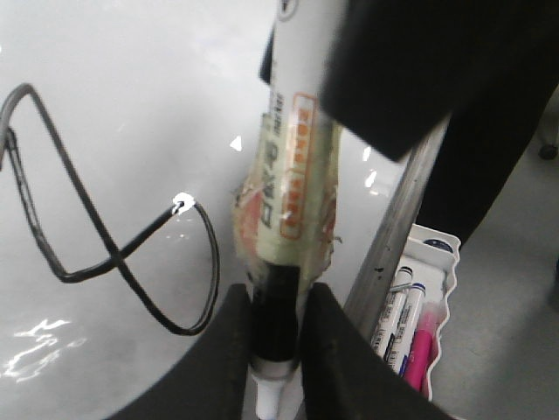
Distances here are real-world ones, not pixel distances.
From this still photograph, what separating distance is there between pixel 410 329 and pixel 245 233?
329mm

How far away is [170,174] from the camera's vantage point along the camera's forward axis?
0.16m

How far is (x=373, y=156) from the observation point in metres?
0.28

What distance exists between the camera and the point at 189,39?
19.6 centimetres

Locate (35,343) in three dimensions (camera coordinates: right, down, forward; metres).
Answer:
(-0.067, 0.041, 0.118)

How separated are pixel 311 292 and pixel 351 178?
0.509ft

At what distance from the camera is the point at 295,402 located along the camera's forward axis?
165mm

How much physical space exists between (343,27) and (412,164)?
0.808 ft

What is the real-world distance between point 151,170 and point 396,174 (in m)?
0.18

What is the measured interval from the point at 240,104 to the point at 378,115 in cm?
12.6

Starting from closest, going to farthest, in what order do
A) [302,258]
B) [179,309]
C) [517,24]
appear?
1. [517,24]
2. [302,258]
3. [179,309]

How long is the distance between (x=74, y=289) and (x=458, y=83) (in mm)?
117

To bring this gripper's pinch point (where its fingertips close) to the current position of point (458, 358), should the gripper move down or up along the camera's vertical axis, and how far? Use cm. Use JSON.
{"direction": "down", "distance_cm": 42.3}

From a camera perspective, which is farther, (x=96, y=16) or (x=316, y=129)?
(x=96, y=16)

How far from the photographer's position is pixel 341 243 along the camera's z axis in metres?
0.23

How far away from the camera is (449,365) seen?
1183 mm

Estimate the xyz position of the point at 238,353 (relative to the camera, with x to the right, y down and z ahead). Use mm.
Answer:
(-8, 30, 79)

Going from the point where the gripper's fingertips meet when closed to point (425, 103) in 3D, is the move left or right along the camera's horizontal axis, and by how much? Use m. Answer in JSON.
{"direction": "right", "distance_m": 0.027}

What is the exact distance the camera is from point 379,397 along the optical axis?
0.218ft

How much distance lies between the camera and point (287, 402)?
0.16m

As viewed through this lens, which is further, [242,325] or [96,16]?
[96,16]

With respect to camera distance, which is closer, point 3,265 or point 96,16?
point 3,265

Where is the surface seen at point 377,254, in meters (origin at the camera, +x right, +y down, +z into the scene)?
(0.055, 0.034, 0.242)

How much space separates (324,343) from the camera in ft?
0.27

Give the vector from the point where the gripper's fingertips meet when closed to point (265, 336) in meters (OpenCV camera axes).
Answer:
(-0.003, 0.001, -0.013)

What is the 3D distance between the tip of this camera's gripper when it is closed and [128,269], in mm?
56

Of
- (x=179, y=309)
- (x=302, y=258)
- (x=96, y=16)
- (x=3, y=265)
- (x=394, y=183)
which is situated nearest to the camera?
(x=302, y=258)
